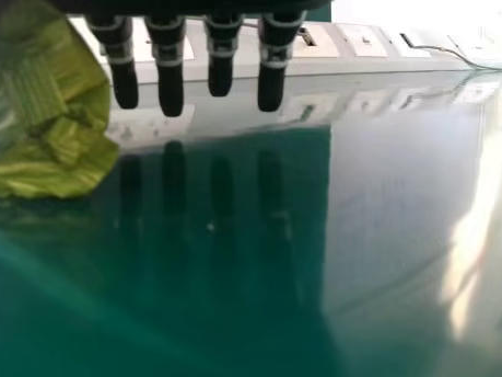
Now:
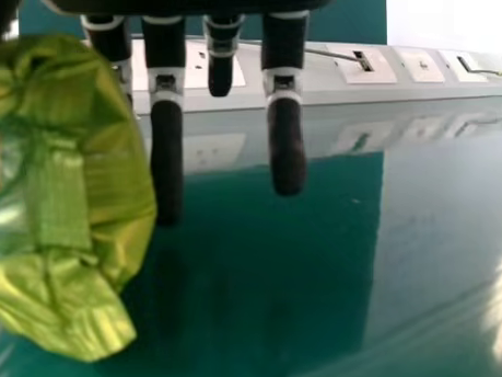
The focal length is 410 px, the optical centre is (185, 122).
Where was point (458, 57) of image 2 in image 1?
[401, 34]
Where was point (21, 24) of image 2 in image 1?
out of view
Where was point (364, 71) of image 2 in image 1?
[307, 46]
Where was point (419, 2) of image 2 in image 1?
out of view
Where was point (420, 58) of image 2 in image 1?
[363, 34]
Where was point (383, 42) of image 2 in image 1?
[327, 19]
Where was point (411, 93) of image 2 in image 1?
[354, 67]
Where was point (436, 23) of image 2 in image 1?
[380, 2]
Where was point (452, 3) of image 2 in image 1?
out of view
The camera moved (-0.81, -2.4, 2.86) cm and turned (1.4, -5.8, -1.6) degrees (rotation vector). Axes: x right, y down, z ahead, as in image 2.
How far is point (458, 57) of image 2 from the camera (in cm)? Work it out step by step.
Match in image 1: (401, 34)
Lens distortion: too large to triangulate
Estimated depth: about 72.0 cm
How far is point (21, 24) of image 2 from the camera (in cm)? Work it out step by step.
Match in image 1: out of view, so can't triangulate
Estimated depth: about 54.2 cm
